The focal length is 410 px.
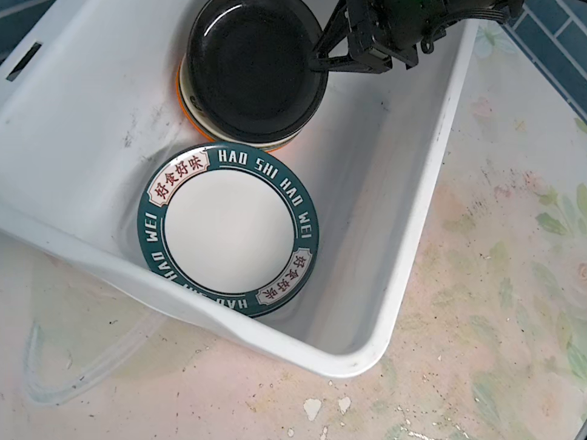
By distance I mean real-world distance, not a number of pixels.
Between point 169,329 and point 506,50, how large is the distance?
0.644 m

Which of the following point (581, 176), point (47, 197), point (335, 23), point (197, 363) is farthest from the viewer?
point (581, 176)

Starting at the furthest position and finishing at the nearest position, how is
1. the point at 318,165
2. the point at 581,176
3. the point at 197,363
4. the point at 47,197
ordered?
1. the point at 581,176
2. the point at 318,165
3. the point at 197,363
4. the point at 47,197

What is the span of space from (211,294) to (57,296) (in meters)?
0.141

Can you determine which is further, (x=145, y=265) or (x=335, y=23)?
(x=335, y=23)

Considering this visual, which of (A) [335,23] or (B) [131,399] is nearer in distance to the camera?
(B) [131,399]

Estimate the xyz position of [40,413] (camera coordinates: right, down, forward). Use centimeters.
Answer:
(-21.8, 15.7, 34.4)

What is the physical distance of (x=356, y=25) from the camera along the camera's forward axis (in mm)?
383

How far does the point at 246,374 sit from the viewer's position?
1.280 ft

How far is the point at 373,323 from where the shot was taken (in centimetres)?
28.8

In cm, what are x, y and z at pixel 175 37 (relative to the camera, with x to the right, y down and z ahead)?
(-12.4, -17.6, 48.5)

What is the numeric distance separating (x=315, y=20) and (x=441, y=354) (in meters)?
0.369

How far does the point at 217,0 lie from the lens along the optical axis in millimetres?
462

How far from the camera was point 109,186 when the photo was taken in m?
0.427

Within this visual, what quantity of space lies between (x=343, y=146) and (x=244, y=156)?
13.6 cm

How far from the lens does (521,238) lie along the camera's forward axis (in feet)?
1.766

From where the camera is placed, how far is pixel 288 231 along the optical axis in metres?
0.438

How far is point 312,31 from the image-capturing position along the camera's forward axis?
471 millimetres

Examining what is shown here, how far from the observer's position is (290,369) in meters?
0.402

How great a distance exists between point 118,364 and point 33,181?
159 millimetres

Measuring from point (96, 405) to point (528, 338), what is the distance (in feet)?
1.600

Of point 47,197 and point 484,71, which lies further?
point 484,71

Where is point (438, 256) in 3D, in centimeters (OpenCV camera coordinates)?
(18.1, 4.5, 49.8)
